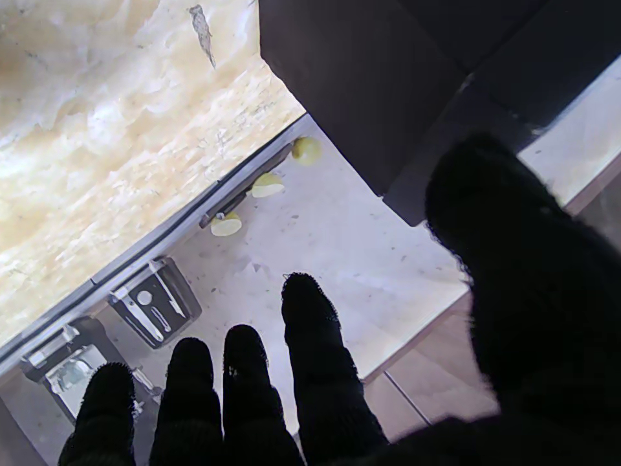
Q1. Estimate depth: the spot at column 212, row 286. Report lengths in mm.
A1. 510 mm

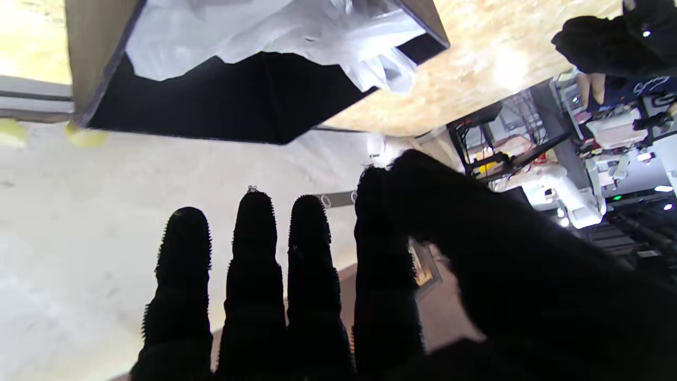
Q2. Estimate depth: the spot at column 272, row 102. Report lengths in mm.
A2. 256 mm

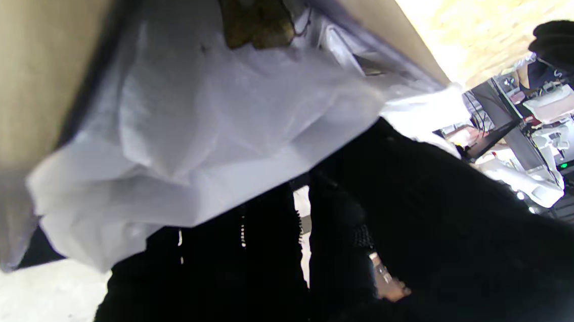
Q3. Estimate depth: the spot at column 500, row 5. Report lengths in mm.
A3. 372 mm

